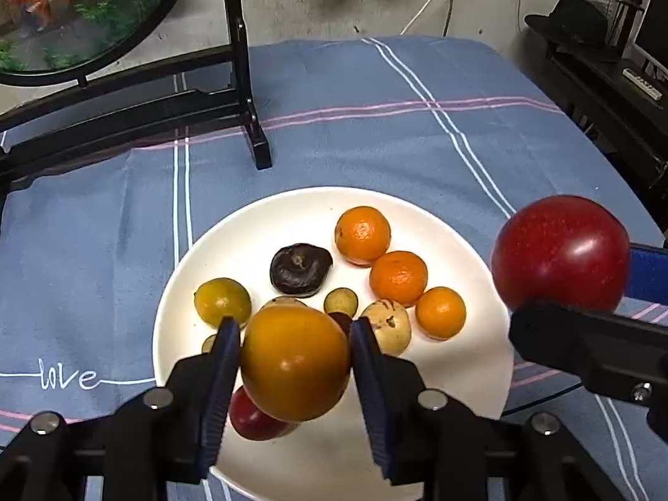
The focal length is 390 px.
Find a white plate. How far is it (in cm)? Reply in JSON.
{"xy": [470, 370], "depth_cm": 24.5}
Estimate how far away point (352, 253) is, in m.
0.293
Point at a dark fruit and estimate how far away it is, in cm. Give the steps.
Location: (300, 268)
Edges: (272, 260), (324, 278)
Span in the image = sqrt((324 - 272)**2 + (278 - 260)**2) = 55 px
Physical span ~ 4.2 cm
Distance = focal length * physical span / span in the image = 390 * 4.2 / 55 = 29.8 cm
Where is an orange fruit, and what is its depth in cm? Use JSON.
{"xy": [295, 363], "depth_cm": 10.4}
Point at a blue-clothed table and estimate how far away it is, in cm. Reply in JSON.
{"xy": [56, 269], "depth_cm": 32.0}
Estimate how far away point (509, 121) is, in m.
0.419
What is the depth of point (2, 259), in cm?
33.0
